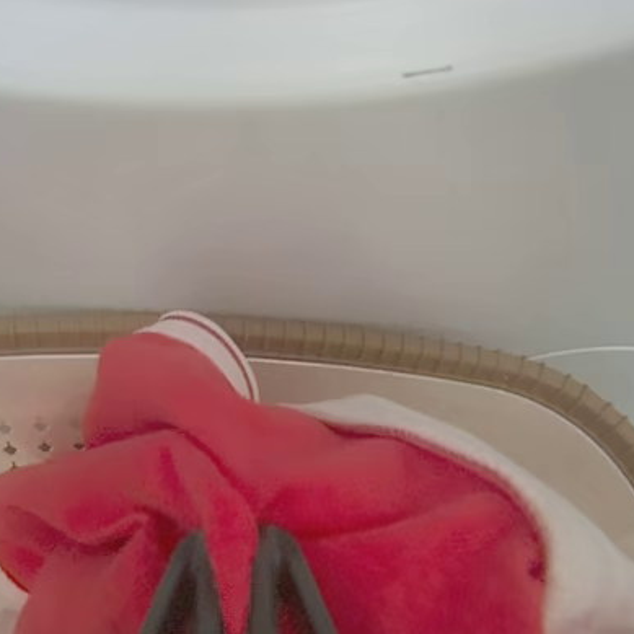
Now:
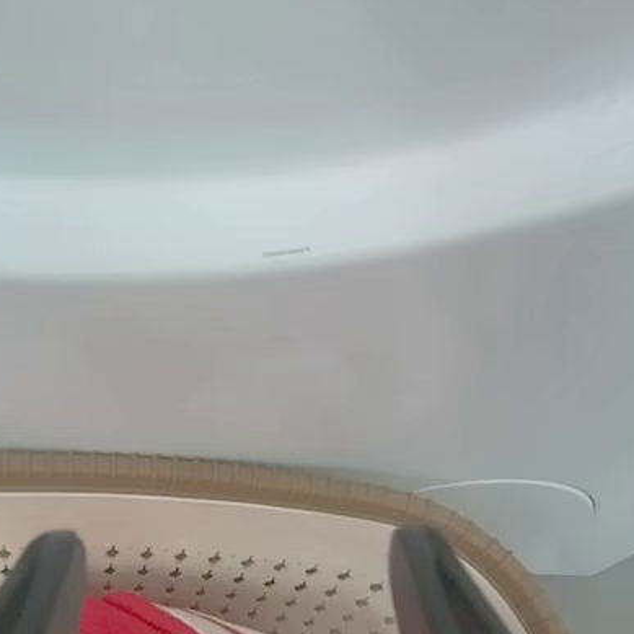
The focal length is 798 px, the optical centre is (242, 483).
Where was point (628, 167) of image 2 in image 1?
out of view
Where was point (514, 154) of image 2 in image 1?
out of view
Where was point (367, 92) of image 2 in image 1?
out of view
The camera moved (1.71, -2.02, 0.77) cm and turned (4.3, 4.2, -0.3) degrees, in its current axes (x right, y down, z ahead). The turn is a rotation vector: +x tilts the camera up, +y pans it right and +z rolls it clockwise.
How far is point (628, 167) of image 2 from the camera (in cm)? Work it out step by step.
Match in image 1: out of view, so can't triangulate
Depth ≈ 18.0 cm
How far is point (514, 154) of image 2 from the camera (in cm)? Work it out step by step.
Match in image 1: out of view, so can't triangulate
Depth ≈ 17.5 cm
